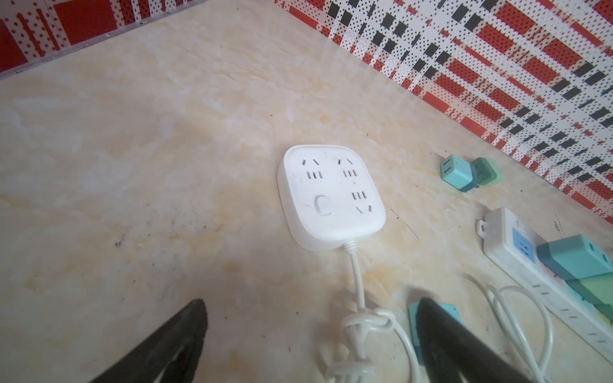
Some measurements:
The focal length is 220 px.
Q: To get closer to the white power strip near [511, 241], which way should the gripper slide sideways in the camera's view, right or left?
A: right
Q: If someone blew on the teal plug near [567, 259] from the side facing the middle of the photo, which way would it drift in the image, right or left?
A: right
